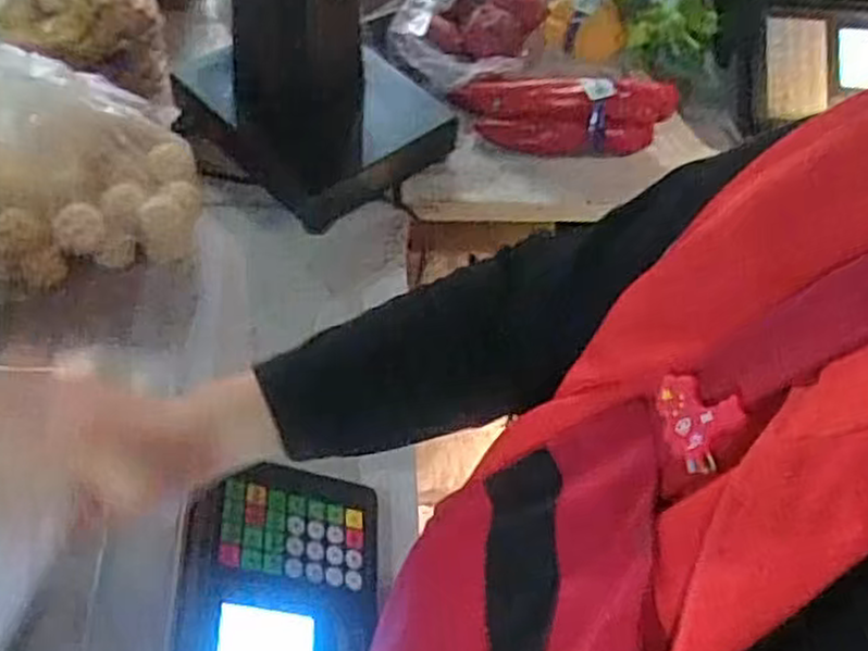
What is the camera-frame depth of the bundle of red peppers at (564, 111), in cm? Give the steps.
Edge pixels: (453, 104), (678, 104)
True size parallel to the image plane ≈ 26.3 cm
Size in pixels = 678 − 453 = 225 px
Focal length ≈ 850 px
Depth = focal length × true size ÷ size in pixels = 850 × 26.3 ÷ 225 = 99.4 cm
